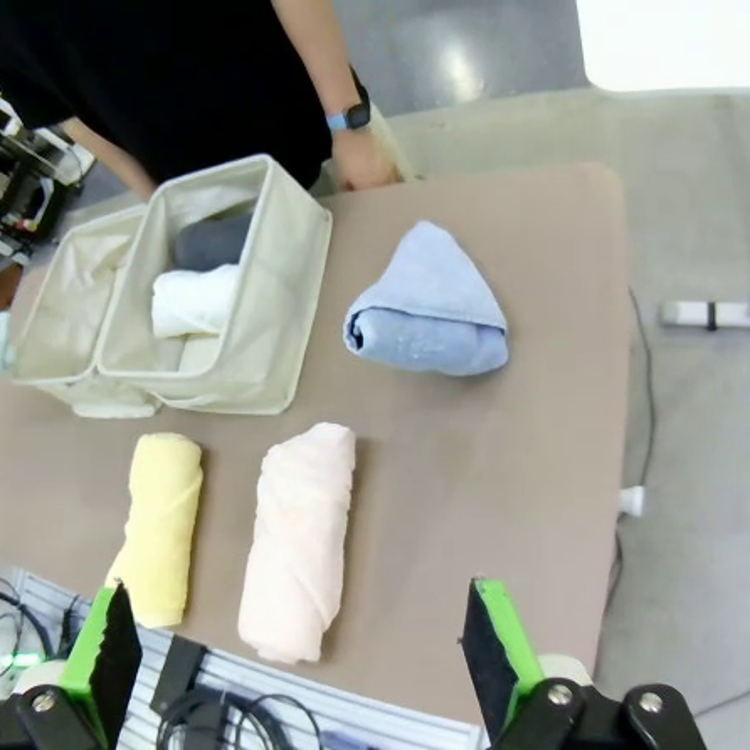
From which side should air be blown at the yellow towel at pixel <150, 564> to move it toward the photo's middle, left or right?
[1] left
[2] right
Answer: [1] left
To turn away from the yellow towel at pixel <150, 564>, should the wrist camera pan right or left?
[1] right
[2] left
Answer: [1] right
